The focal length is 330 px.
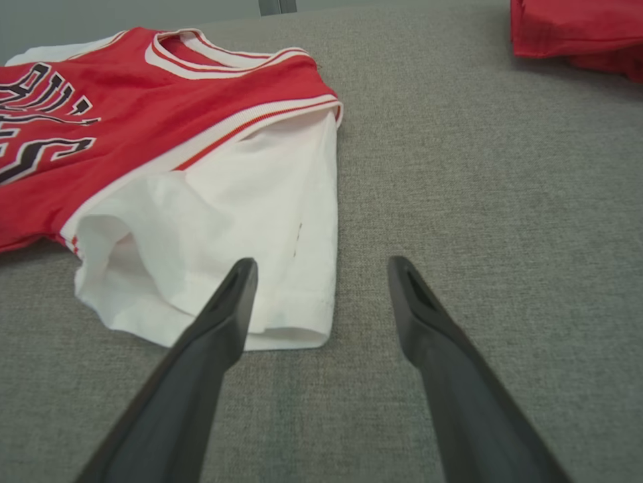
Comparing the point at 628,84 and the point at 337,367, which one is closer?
the point at 337,367

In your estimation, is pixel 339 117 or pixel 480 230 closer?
pixel 480 230

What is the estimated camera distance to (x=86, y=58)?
0.27 metres

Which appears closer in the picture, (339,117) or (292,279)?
(292,279)

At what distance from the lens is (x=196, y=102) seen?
0.18 meters

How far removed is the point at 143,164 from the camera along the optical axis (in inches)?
6.46

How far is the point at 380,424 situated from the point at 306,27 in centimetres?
31.2

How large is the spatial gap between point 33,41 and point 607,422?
992 millimetres

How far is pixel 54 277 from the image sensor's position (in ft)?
0.51

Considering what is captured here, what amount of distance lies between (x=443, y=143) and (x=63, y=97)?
24.9cm

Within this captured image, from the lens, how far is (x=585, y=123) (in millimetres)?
182

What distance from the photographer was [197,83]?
8.53 inches

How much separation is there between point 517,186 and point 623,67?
0.420ft

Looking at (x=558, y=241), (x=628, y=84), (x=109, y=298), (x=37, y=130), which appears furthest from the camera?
(x=628, y=84)

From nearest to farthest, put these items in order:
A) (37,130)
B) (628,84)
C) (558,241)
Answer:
(558,241)
(37,130)
(628,84)

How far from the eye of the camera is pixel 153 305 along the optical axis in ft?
0.42

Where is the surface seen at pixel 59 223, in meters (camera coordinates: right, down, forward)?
(-0.118, -0.008, 0.144)

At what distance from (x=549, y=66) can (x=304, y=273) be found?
217 mm

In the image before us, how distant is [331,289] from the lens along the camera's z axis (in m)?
0.13

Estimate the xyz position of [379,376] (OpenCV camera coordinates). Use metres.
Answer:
(0.021, 0.050, 0.123)

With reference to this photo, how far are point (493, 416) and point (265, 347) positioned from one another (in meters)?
0.09

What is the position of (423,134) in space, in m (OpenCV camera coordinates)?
(0.056, -0.059, 0.184)

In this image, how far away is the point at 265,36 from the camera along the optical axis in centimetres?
28.8
